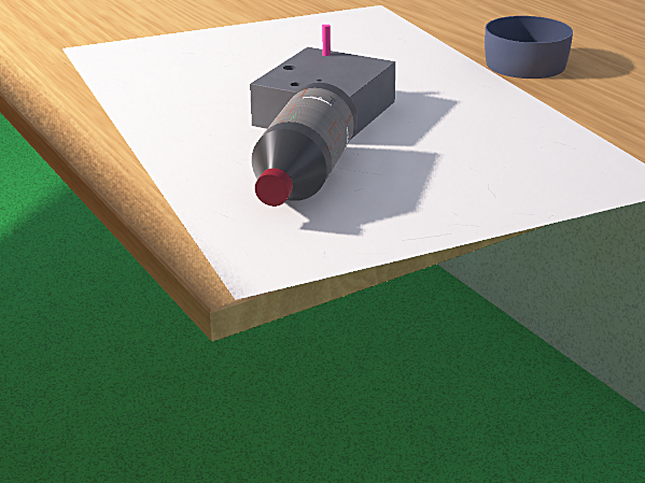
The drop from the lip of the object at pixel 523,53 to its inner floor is 42 millimeters.
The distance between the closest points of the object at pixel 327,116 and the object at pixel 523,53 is 275 millimeters.
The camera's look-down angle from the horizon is 30 degrees.
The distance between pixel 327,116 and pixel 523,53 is 344 millimeters.
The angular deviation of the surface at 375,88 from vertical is 0 degrees.
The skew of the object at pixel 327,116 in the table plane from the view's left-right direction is 75 degrees.
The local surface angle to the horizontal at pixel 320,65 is 0 degrees.
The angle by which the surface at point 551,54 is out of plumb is 3 degrees.
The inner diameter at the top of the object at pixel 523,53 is 100 millimeters.
